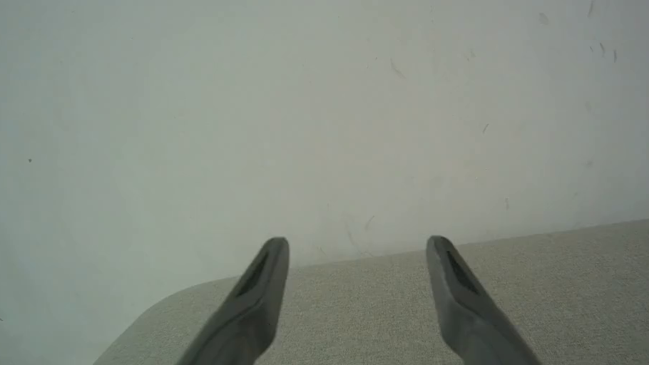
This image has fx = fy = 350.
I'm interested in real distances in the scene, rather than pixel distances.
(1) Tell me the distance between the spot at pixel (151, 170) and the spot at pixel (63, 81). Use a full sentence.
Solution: A straight line from the spot at pixel (151, 170) to the spot at pixel (63, 81) would be 17.9 cm long.
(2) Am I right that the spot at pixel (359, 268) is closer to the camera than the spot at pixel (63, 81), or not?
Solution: Yes.
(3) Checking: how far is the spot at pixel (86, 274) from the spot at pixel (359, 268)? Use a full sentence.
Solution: distance from the spot at pixel (86, 274) to the spot at pixel (359, 268) is roughly 58.9 cm
